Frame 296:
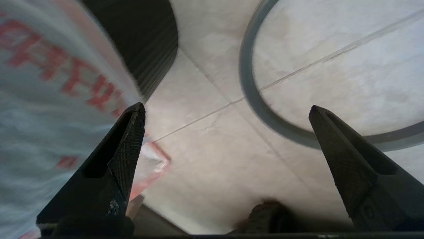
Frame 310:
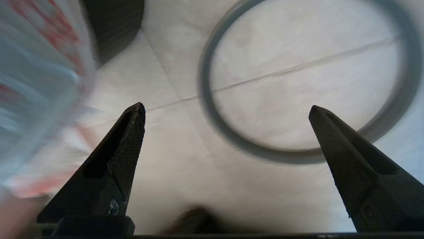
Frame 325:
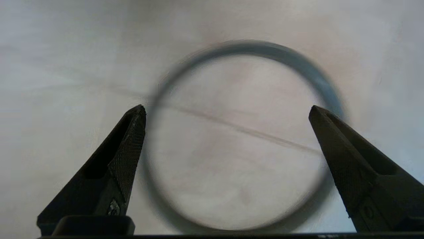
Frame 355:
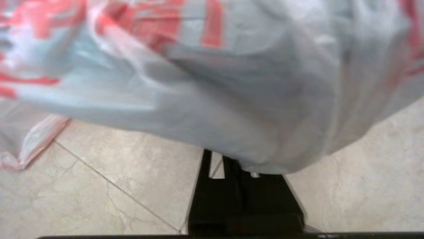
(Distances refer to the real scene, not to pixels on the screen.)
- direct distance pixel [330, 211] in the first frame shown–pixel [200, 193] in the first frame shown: 0.336 metres
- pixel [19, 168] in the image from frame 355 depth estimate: 0.331 metres
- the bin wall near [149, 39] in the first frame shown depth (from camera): 0.236 metres
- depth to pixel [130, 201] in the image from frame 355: 0.303 metres
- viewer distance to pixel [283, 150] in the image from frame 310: 0.349 metres
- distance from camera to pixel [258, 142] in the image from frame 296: 0.384 metres
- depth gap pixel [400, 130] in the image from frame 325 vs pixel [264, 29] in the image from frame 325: 0.040 metres
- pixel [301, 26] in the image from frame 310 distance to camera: 0.240 metres
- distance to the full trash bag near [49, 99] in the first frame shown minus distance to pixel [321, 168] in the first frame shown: -0.219 metres
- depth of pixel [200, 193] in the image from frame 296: 0.626 metres
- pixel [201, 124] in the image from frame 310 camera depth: 0.362 metres
